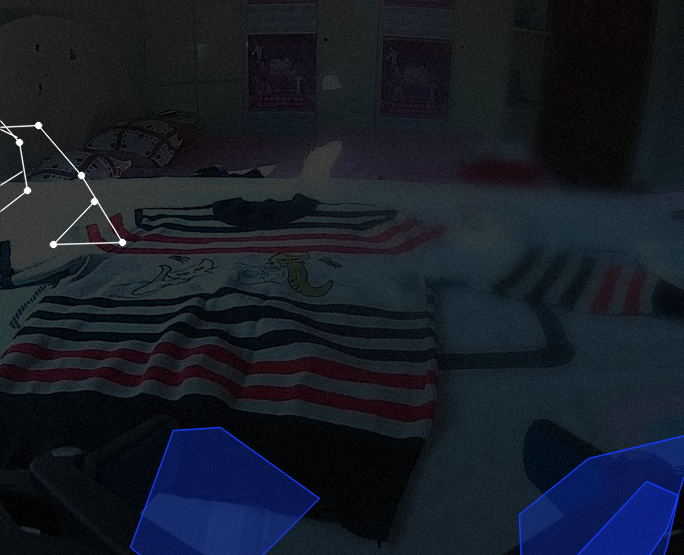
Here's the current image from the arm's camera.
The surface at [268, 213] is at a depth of 75.4 centimetres.
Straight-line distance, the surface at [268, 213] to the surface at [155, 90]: 260.6 centimetres.
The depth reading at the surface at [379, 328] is 49.4 centimetres.
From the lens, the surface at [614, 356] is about 45.5 centimetres away.
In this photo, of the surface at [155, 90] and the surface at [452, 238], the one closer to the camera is the surface at [452, 238].
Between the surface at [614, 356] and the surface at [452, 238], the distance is 30.1 centimetres.
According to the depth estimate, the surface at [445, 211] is 79.6 centimetres from the camera.
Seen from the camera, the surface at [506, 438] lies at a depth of 36.8 centimetres.
